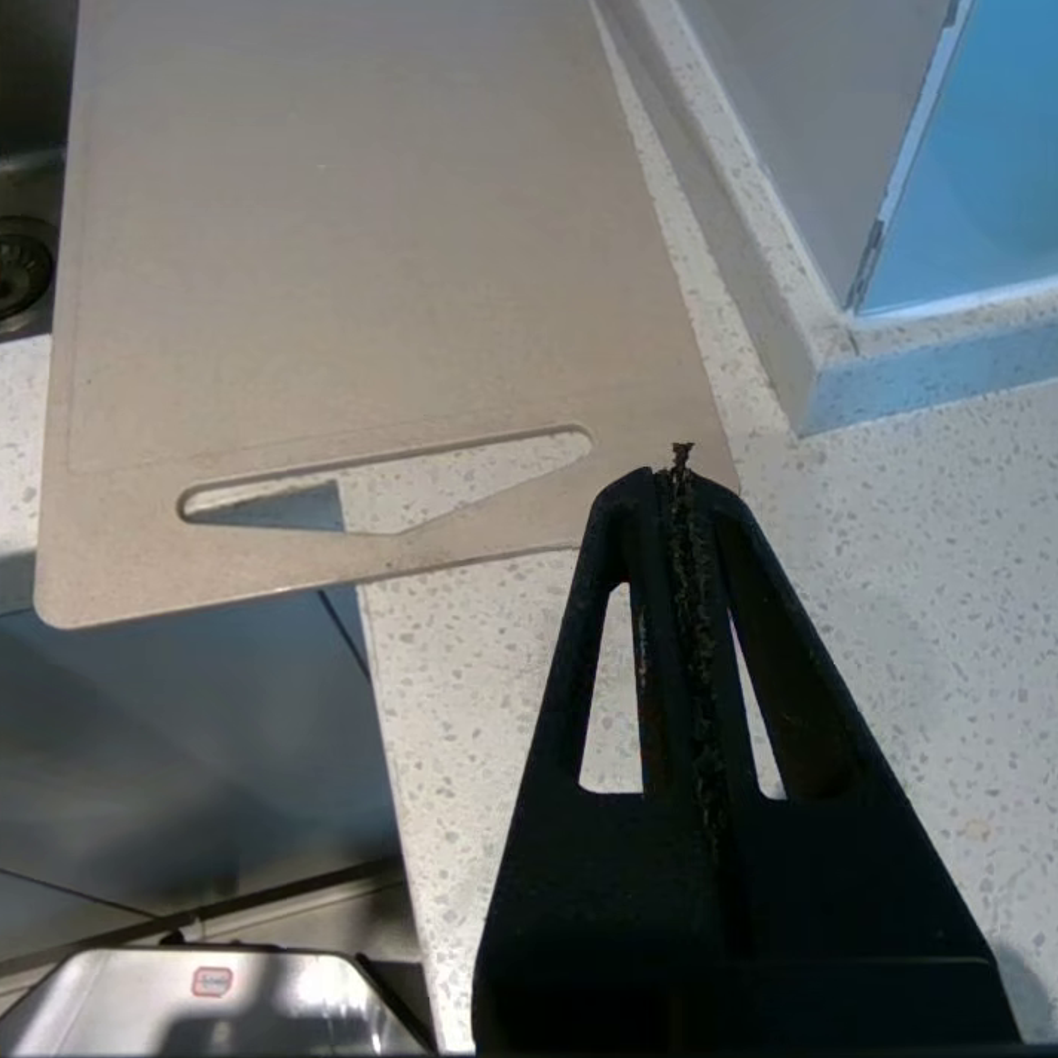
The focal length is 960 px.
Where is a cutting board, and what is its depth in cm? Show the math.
Pixel: (370, 283)
Edges: (55, 312), (685, 312)
Apparent size = 685 - 55 = 630 px
Real size ≈ 25.5 cm
Depth = focal length × real size / apparent size = 960 × 25.5 / 630 = 38.9 cm
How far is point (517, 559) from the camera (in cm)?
33.9
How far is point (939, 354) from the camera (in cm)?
33.9
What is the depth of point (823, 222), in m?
0.32
